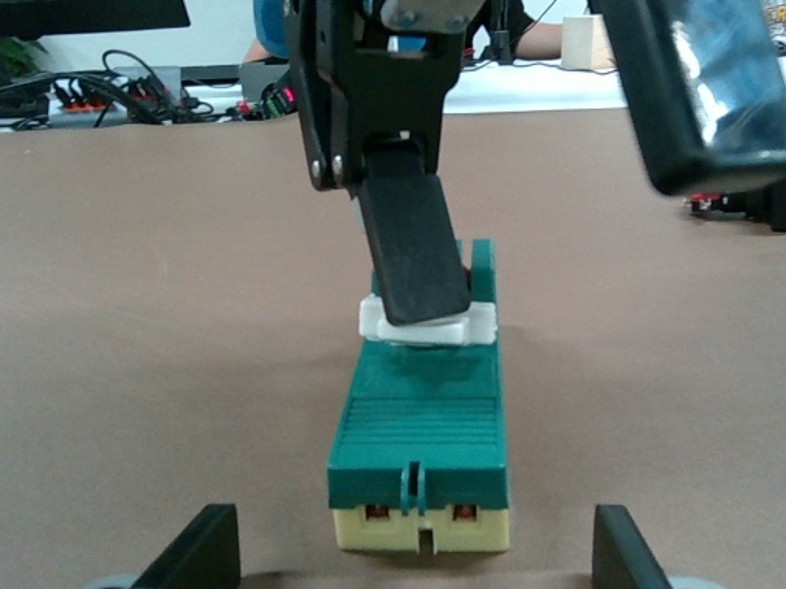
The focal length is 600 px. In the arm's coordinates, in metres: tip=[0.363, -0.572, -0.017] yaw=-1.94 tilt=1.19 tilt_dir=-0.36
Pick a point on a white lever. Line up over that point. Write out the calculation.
White lever: at (425, 326)
Spot straight below the gripper: (415, 540)
Error right in the image ~ 0.004 m
Error up in the image ~ 0.027 m
Image right, in the arm's axes = (cos(yaw), sin(yaw)) = (cos(-1.94), sin(-1.94)) = (-0.361, -0.933)
Image up, in the arm's axes = (-sin(yaw), cos(yaw)) = (0.933, -0.361)
Move = error right * image right + error up * image up = 0.004 * (-0.361, -0.933) + 0.027 * (0.933, -0.361) = (0.024, -0.013) m
Goal = tip + move = (0.363, -0.572) + (0.024, -0.013) = (0.387, -0.585) m
Length of the move = sqrt(0.024**2 + (-0.013)**2) = 0.027 m
Lined up already (within 0.02 m)? 0.027 >= 0.02, so no
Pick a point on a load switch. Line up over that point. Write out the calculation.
Load switch: at (417, 428)
Spot straight below the gripper: (415, 540)
Error right in the image ~ 0.003 m
Error up in the image ~ 0.004 m
Image right, in the arm's axes = (cos(yaw), sin(yaw)) = (cos(-1.94), sin(-1.94)) = (-0.361, -0.933)
Image up, in the arm's axes = (-sin(yaw), cos(yaw)) = (0.933, -0.361)
Move = error right * image right + error up * image up = 0.003 * (-0.361, -0.933) + 0.004 * (0.933, -0.361) = (0.003, -0.004) m
Goal = tip + move = (0.363, -0.572) + (0.003, -0.004) = (0.366, -0.576) m
Length of the move = sqrt(0.003**2 + (-0.004)**2) = 0.005 m
Lined up already (within 0.02 m)? 0.005 < 0.02, so yes
